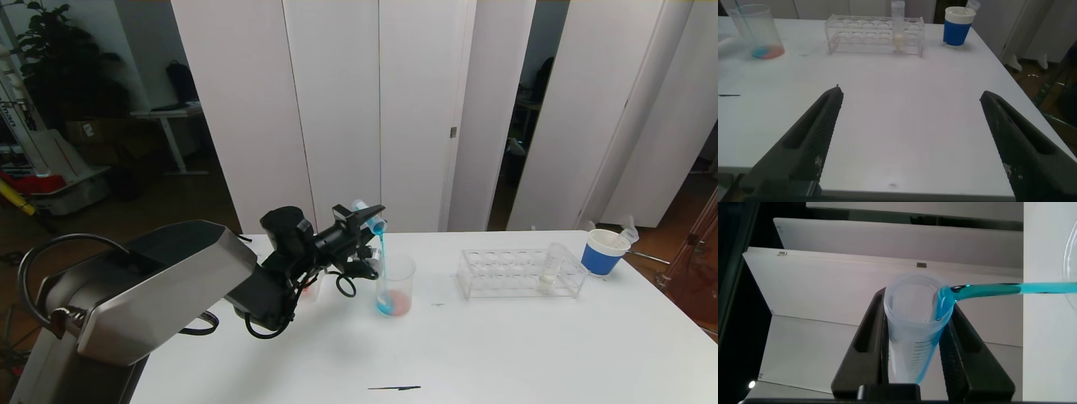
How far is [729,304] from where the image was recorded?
222.8cm

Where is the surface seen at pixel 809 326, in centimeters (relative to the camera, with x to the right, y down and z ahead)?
(-52.8, 15.3, 113.0)

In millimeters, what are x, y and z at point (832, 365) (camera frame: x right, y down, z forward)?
(-360, 371, 1060)

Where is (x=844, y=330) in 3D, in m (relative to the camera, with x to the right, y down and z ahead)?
(-0.299, 0.168, 1.093)

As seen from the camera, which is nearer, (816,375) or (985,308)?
(985,308)

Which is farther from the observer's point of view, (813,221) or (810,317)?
(810,317)

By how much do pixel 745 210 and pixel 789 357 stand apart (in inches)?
79.79

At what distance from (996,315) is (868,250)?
753 millimetres

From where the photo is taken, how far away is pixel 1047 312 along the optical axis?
0.781ft

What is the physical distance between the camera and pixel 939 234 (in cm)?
94.4

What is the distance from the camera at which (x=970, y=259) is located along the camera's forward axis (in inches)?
38.27

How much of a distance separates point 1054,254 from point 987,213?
1247mm

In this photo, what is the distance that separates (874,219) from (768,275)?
2.677 ft

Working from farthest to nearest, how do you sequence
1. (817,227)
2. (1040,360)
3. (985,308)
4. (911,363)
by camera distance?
(817,227) > (985,308) > (1040,360) > (911,363)

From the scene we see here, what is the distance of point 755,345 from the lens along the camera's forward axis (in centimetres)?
230.4

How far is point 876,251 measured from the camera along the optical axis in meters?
1.043

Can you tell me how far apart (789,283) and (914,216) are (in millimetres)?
960

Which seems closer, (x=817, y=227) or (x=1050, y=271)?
(x=1050, y=271)

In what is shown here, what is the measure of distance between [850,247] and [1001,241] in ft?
2.672

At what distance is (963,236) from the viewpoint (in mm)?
930

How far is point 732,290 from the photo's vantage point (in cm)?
218.2

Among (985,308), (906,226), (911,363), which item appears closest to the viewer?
(911,363)

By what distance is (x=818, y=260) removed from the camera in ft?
2.821
